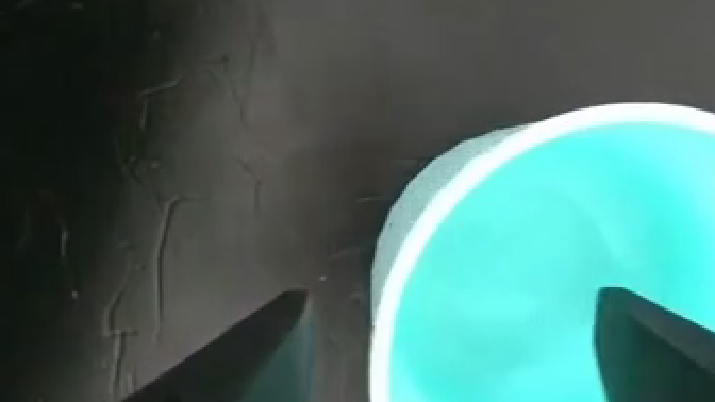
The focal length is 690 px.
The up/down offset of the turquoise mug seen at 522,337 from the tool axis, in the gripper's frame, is 5 cm down.
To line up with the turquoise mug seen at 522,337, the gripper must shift right.
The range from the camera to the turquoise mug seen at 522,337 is 20 cm.
